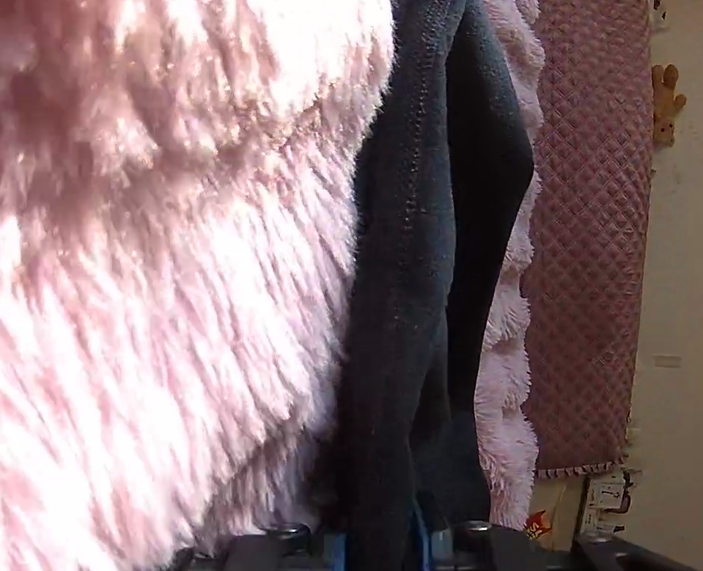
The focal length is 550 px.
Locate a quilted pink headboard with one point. 587,177
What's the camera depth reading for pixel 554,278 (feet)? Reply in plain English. Close to 5.2 feet.
